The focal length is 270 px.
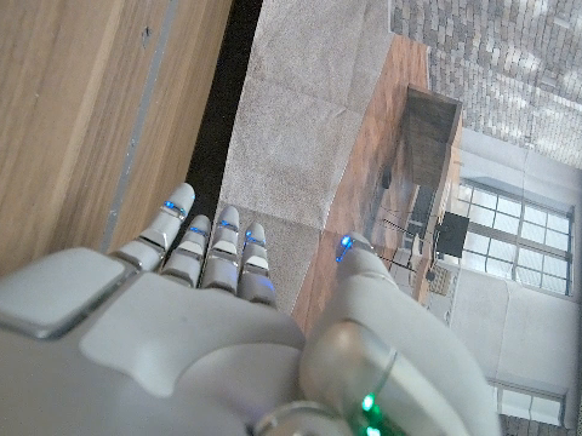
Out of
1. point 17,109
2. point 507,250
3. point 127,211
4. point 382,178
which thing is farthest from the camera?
point 507,250

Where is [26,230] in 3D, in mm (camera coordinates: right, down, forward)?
(-150, 7, 140)

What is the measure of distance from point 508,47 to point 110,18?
757 mm

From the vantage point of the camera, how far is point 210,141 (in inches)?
19.20

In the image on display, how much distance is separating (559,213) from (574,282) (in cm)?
13.6

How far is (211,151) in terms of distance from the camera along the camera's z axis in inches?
19.09

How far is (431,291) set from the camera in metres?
0.54

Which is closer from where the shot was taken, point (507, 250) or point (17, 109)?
point (17, 109)

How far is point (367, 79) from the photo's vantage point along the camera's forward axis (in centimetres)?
53.8

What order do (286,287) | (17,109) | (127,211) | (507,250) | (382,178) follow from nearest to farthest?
(17,109) < (127,211) < (286,287) < (382,178) < (507,250)

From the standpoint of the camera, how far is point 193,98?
1.345 feet

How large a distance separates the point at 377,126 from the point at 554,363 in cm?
57.4

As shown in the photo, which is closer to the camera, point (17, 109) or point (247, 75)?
point (17, 109)

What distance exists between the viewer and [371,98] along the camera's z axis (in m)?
0.54

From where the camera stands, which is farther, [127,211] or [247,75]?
[247,75]

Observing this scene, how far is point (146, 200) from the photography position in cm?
31.3

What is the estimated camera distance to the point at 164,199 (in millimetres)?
385

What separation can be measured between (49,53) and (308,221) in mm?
402

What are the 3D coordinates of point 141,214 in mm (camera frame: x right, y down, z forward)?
(-181, -3, 310)

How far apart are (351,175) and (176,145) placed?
0.31m

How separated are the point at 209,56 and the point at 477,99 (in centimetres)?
53.7

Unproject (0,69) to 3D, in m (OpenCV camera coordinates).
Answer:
(-0.125, -0.059, 0.107)

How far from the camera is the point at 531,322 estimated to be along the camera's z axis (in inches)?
22.88
